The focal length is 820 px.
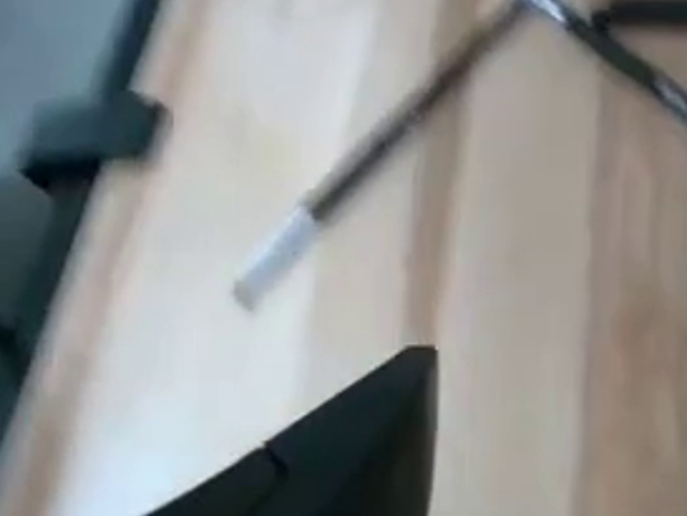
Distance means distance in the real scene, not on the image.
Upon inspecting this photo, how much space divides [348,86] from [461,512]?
0.15m

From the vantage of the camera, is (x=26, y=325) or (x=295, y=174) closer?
(x=295, y=174)

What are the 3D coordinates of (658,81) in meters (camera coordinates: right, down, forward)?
(0.096, -0.054, 0.237)

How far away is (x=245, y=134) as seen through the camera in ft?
1.01

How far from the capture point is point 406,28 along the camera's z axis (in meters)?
0.30

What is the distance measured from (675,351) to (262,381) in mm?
123

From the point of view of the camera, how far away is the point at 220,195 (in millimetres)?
300

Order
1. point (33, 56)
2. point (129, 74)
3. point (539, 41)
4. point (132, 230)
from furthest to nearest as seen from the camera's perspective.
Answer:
point (33, 56) > point (129, 74) > point (132, 230) > point (539, 41)

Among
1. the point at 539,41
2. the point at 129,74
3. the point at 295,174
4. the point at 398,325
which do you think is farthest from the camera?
the point at 129,74

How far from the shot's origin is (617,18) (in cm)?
25.3

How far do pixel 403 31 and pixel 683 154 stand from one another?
116 mm

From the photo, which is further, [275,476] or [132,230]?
[132,230]

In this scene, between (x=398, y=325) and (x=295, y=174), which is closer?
(x=398, y=325)

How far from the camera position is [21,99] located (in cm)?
180.2

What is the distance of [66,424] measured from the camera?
284 mm

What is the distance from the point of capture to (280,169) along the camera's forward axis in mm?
292

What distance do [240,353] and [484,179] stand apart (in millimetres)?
93

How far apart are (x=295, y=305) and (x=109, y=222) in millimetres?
90

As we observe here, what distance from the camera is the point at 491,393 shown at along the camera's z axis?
0.22 metres

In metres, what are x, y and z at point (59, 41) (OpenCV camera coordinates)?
(-0.575, -0.451, 1.846)

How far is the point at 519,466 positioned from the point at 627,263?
6.3cm

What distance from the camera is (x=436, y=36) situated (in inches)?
11.33

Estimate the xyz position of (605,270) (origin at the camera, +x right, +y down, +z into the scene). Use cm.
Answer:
(7.3, 0.4, 22.2)
